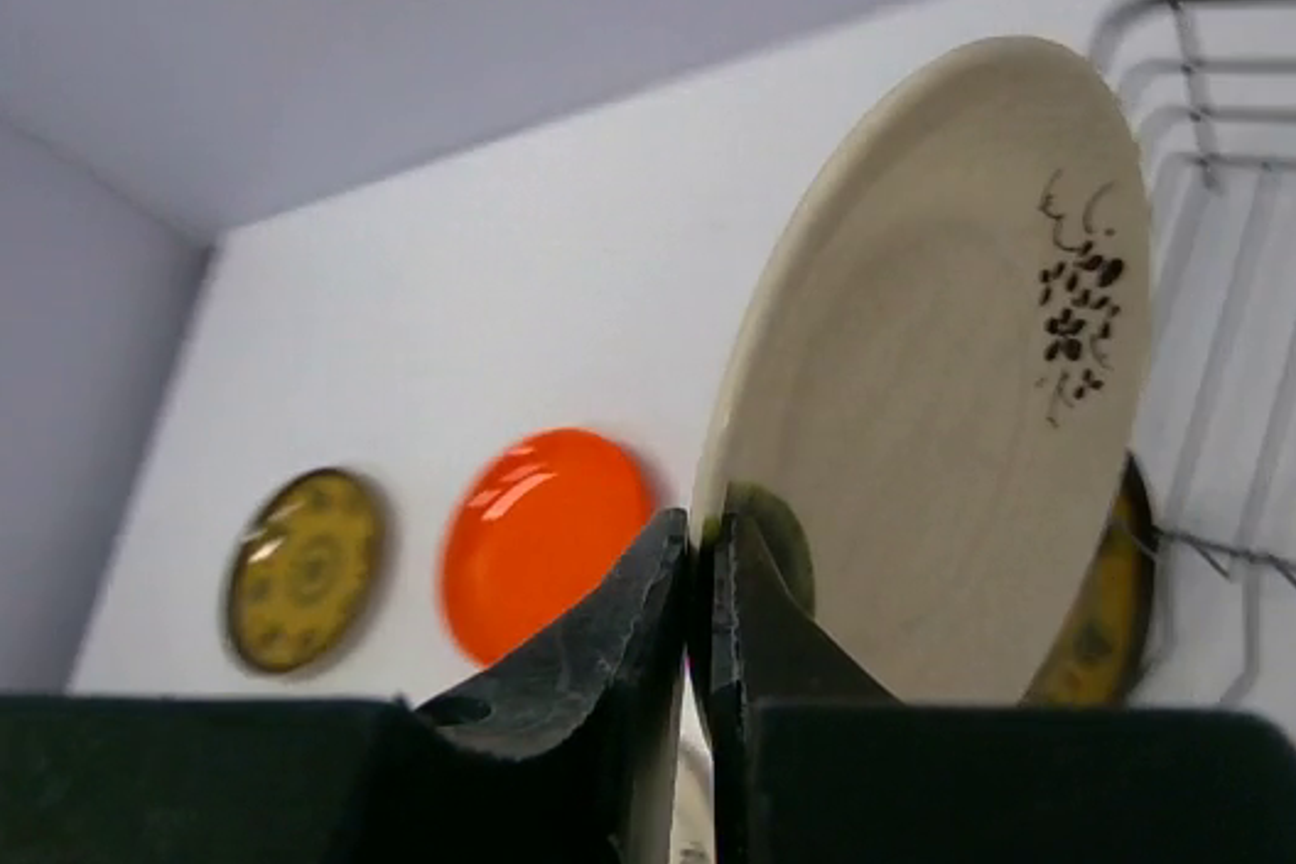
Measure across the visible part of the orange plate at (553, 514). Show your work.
Real size ≈ 15.0 cm
Edges: (447, 620), (620, 447)
Apparent size = √((620 − 447)² + (620 − 447)²) = 245 px
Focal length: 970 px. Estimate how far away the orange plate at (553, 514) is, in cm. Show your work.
Distance = focal length × real size ÷ apparent size = 970 × 15.0 ÷ 245 = 59.4 cm
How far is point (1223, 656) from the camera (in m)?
0.397
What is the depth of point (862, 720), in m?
0.033
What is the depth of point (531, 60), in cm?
73.1
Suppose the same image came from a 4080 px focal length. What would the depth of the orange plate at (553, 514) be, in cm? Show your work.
Distance = focal length × real size ÷ apparent size = 4080 × 15.0 ÷ 245 = 249.8 cm
